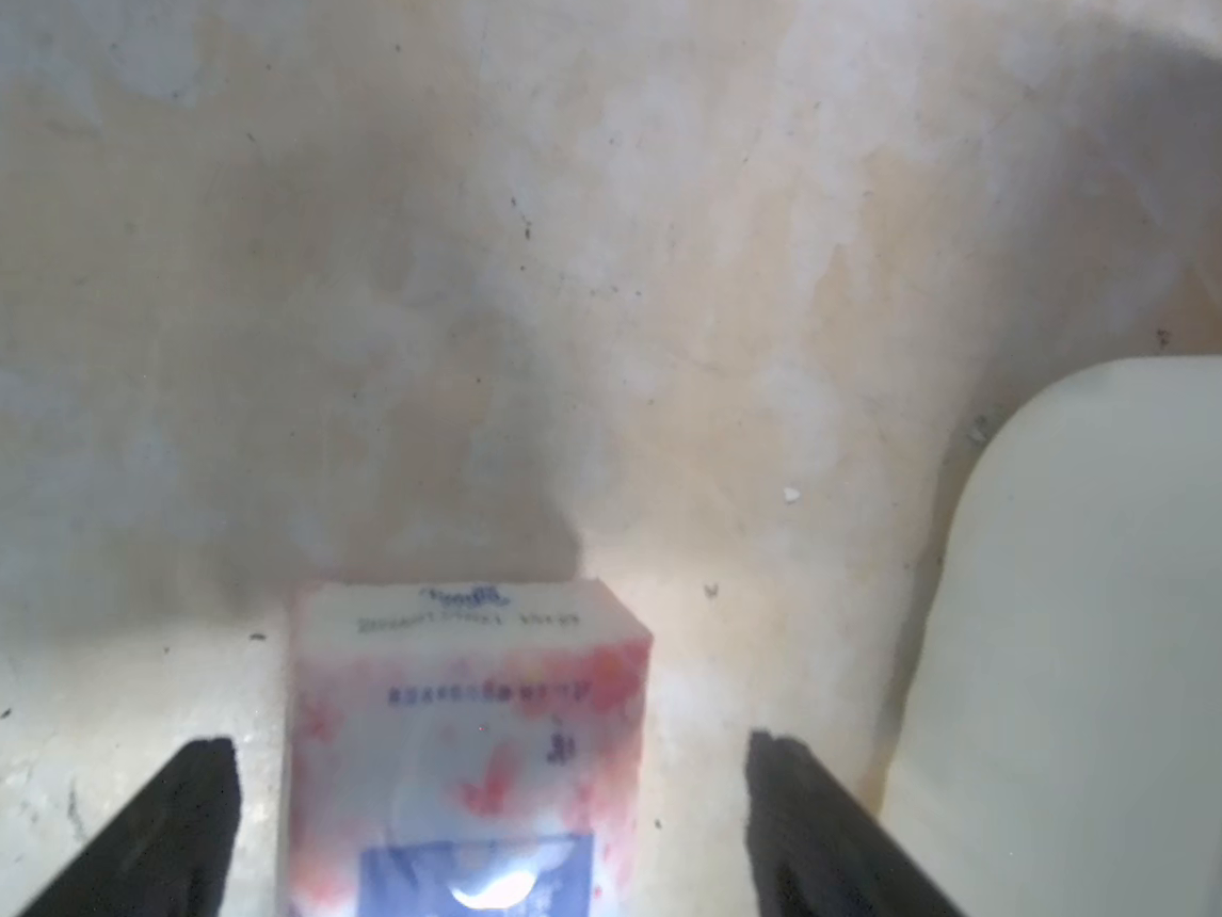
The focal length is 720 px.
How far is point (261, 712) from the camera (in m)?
0.119
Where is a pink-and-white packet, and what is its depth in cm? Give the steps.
Location: (469, 696)
Edge pixels: (288, 788), (635, 799)
Apparent span = sqrt((635 - 288)**2 + (799 - 788)**2) = 347 px
True span ~ 4.7 cm
Depth = focal length * true span / apparent span = 720 * 4.7 / 347 = 9.8 cm
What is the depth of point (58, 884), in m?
0.070
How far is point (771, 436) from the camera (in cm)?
13.8
